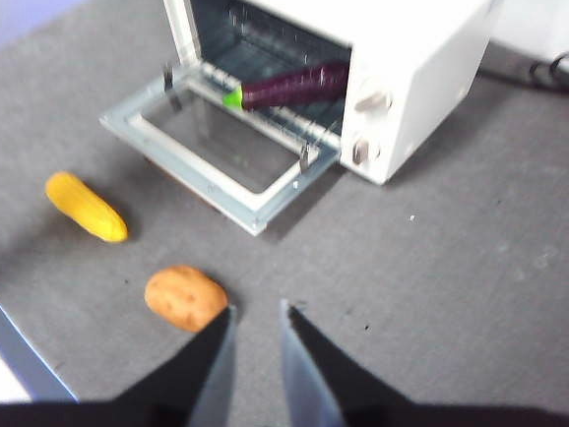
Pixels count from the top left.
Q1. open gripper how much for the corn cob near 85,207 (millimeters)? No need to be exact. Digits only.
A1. 41

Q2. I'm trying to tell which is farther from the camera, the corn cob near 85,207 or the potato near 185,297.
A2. corn cob

